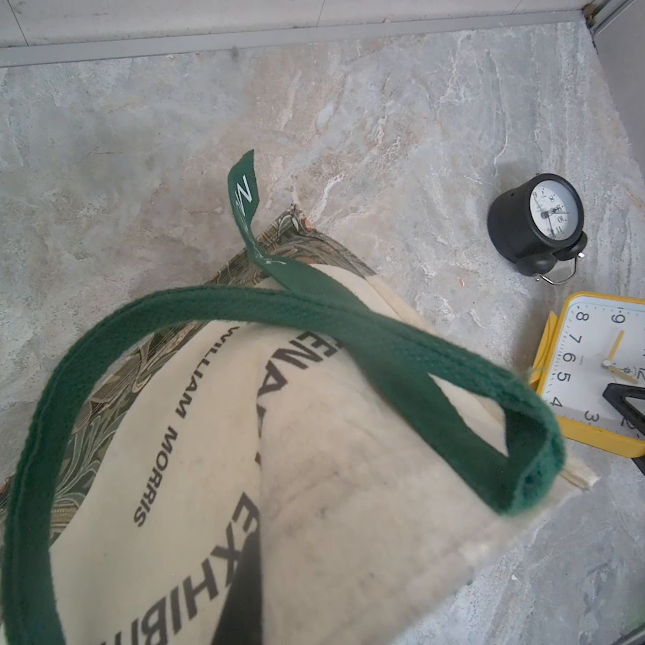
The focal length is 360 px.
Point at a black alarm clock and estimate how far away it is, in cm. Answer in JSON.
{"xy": [536, 216], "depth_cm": 39.1}
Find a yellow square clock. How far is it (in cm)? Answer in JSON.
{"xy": [614, 339], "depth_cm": 39.0}
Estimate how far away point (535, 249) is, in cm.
39.7
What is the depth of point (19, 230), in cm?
31.6
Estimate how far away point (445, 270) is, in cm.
40.9
